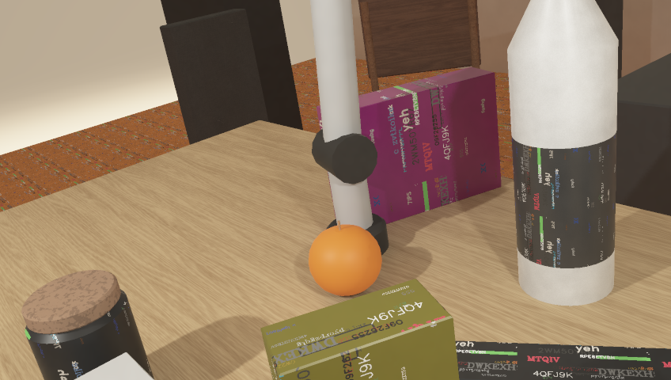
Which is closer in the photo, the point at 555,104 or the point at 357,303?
the point at 357,303

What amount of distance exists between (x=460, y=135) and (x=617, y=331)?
1.080 ft

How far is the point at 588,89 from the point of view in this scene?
50.1 cm

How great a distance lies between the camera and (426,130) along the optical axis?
2.534ft

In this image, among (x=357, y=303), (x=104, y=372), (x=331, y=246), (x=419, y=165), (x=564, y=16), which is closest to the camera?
(x=357, y=303)

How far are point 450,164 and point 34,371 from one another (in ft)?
1.718

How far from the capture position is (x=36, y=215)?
1020mm

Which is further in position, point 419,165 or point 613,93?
point 419,165

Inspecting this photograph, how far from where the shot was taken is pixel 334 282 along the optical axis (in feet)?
2.043

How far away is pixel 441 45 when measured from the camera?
2.312 meters

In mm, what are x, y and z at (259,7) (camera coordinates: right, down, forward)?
(-342, -817, 2812)

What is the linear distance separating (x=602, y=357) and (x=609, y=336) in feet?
0.572

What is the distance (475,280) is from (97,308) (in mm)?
363

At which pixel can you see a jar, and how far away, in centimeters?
(81, 325), 48.4 centimeters

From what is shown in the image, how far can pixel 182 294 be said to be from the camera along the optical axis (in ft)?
2.335

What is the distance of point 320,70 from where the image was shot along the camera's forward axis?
649 millimetres

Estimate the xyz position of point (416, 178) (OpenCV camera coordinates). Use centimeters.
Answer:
(10.2, -1.4, 78.9)

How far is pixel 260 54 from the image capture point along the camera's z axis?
286.7 centimetres

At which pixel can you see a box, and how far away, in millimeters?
(431, 142), 780 millimeters
